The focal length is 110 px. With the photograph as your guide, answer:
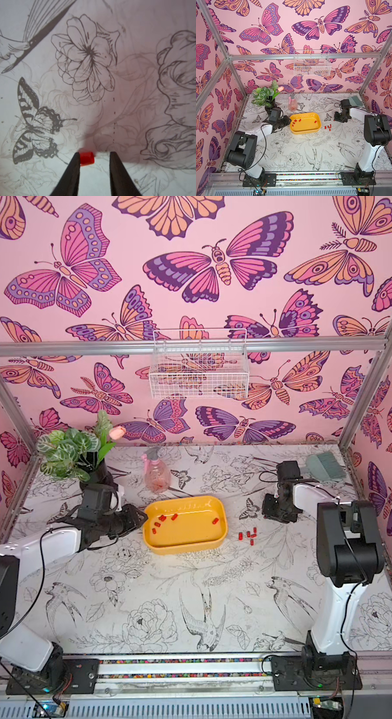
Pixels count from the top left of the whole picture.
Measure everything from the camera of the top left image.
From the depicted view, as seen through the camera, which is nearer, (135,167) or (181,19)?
(181,19)

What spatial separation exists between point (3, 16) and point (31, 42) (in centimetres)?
3.5

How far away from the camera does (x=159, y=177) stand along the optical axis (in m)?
0.096

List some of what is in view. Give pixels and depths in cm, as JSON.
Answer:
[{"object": "red sleeve", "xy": [87, 158], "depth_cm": 10.1}]

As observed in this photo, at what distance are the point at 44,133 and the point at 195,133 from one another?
0.129 meters

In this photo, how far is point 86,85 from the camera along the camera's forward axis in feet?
0.308

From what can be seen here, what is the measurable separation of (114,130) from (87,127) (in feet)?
0.077

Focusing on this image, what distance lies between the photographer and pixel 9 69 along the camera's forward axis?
10.5cm

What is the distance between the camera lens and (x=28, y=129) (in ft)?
0.367

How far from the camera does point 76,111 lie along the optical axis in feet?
0.325

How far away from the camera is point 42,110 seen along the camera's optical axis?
0.345 feet

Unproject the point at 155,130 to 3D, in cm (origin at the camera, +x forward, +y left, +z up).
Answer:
(9.0, -4.6, -2.4)

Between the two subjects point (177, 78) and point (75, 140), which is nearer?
point (177, 78)

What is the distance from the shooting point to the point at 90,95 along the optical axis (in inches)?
3.72

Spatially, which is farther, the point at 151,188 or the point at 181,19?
the point at 151,188

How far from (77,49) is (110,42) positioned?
28mm

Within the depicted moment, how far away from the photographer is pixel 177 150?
89mm

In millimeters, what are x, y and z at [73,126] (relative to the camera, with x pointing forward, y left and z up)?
(102, 23, -24)
